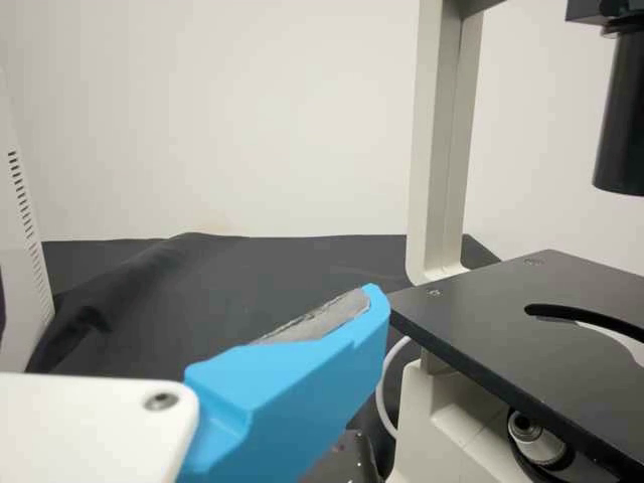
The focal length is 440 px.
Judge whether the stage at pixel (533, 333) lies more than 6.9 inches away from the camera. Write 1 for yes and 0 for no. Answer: 1
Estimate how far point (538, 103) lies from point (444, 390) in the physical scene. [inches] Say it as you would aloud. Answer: twenty-four inches
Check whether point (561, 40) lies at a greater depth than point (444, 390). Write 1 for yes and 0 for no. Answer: 1
